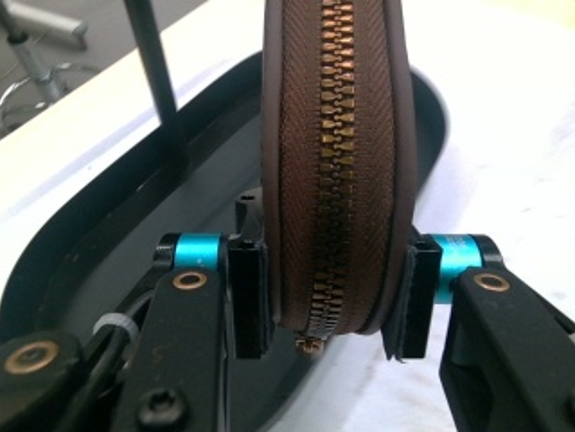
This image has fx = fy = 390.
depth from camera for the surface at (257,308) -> 0.086 m.
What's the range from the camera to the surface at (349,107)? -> Around 0.072 m.
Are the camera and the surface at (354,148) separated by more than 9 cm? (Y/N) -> N
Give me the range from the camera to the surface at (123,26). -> Its depth is about 1.571 m.
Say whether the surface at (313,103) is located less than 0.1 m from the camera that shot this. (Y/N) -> Y
